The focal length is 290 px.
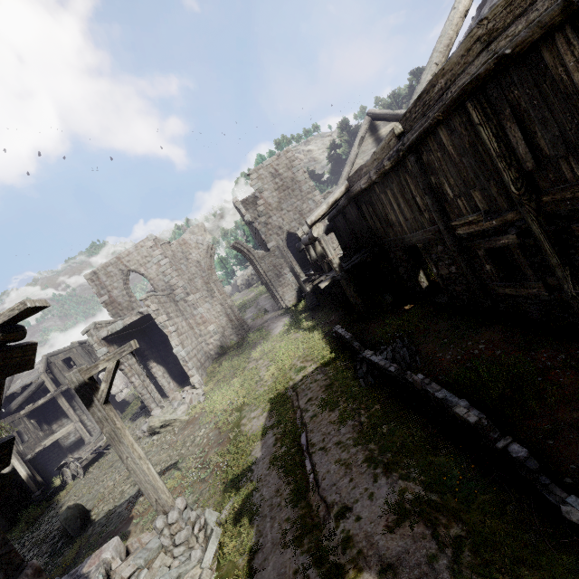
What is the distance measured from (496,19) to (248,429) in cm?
1111

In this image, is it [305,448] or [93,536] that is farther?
[93,536]

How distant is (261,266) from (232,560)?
19.2 meters

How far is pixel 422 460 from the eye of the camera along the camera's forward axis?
205 inches

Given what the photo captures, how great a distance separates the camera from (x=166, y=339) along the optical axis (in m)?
22.4

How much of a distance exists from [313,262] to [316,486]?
40.1 feet

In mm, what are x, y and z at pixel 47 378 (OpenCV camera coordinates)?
(-18064, 6652, 21609)

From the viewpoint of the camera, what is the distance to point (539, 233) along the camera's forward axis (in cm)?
532

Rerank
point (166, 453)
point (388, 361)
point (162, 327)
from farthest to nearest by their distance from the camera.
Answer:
1. point (162, 327)
2. point (166, 453)
3. point (388, 361)

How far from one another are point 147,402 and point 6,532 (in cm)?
1022

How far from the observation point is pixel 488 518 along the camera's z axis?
155 inches

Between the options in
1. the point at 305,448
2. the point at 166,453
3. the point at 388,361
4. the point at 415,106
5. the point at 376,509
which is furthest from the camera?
the point at 166,453

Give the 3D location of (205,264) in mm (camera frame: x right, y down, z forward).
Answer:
(-6617, -1967, 22891)

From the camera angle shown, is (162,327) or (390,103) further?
(390,103)

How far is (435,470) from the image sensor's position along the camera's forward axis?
493cm

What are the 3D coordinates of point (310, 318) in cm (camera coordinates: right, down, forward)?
(128, 177, 1744)

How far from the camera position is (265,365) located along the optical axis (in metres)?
14.6

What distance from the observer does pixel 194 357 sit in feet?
62.0

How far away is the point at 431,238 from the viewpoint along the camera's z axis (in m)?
8.57

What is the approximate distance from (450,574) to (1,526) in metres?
26.2

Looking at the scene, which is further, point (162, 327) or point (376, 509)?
point (162, 327)

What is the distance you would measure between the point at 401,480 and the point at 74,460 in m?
19.6

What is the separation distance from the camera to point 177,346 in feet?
58.3
